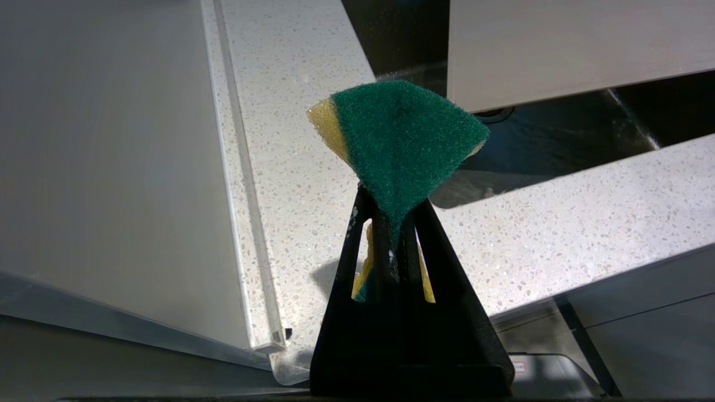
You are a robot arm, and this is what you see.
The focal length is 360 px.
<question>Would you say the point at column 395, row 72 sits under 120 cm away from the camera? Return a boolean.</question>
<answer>true</answer>
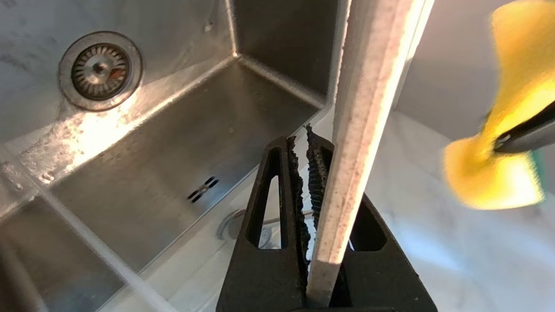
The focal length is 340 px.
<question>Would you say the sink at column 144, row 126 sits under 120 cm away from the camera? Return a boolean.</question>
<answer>true</answer>
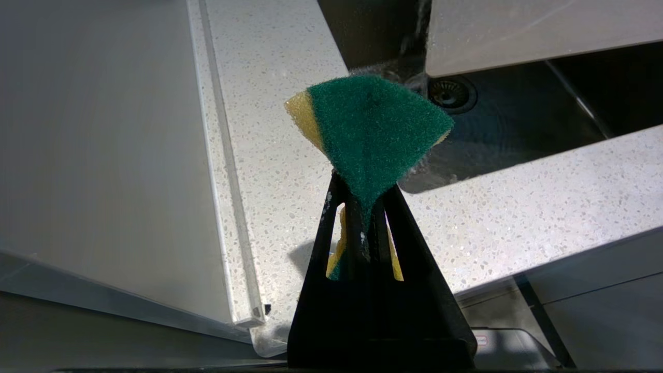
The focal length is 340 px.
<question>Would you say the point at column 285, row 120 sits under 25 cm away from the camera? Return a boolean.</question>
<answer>false</answer>
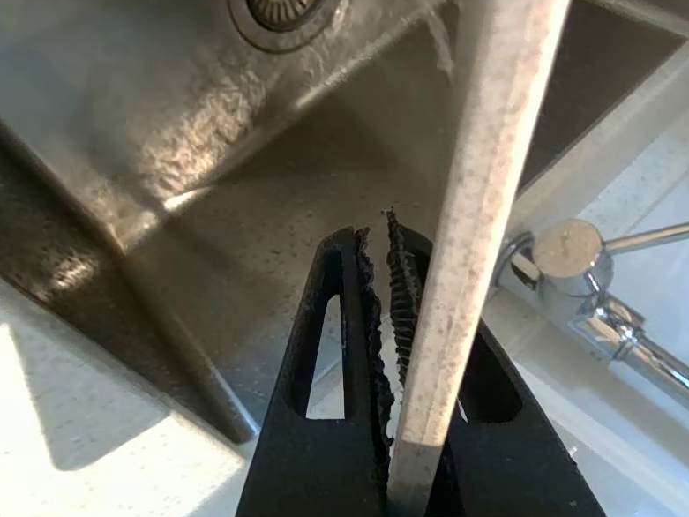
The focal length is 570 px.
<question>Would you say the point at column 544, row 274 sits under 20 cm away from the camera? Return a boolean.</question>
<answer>false</answer>
